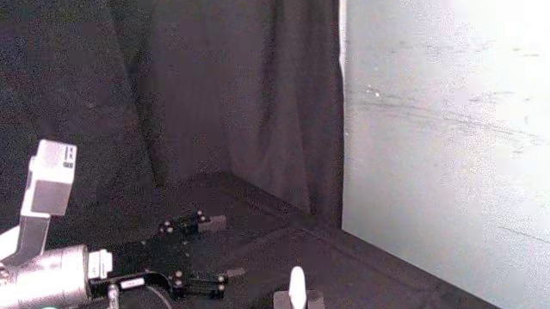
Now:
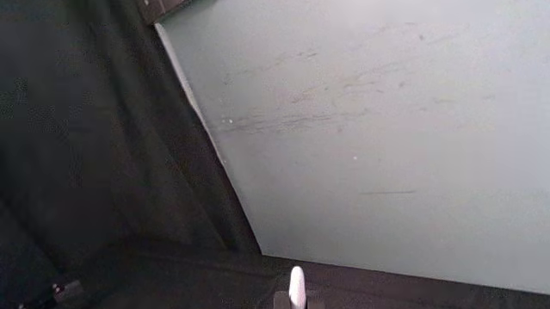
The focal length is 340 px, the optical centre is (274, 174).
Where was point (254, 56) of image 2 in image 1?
[449, 33]
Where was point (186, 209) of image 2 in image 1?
[288, 167]
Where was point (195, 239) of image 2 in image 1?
[284, 200]
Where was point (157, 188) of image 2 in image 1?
[270, 135]
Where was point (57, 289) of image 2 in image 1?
[202, 218]
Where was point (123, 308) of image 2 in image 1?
[231, 253]
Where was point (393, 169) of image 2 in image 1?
out of view
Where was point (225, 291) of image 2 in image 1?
[358, 284]
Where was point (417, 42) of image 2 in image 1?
out of view
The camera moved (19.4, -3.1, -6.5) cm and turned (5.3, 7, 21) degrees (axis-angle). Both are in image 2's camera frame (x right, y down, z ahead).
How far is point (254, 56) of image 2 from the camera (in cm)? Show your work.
Match in image 1: (449, 33)
Lens distortion: small
Without the rotation = (449, 33) rotated by (-5.3, -7, -21) degrees = (344, 32)
Disparity in x = 344 − 254 = 90 px
Pixels from centre = 344 − 274 = 70 px
Depth = (focal length × move right − pixels from centre × move ahead) / disparity = (340 × 19.4 − 70 × (-6.5)) / 90 = (6596 − (-455)) / 90 = 7051 / 90 = 78.3 cm
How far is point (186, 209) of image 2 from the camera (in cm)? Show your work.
Match in image 1: (288, 167)
Lens distortion: small
Without the rotation = (288, 167) rotated by (-5.3, -7, -21) degrees = (250, 201)
Disparity in x = 250 − 186 = 64 px
Pixels from centre = 250 − 274 = -24 px
Depth = (focal length × move right − pixels from centre × move ahead) / disparity = (340 × 19.4 − (-24) × (-6.5)) / 64 = (6596 − 156) / 64 = 6440 / 64 = 100.6 cm
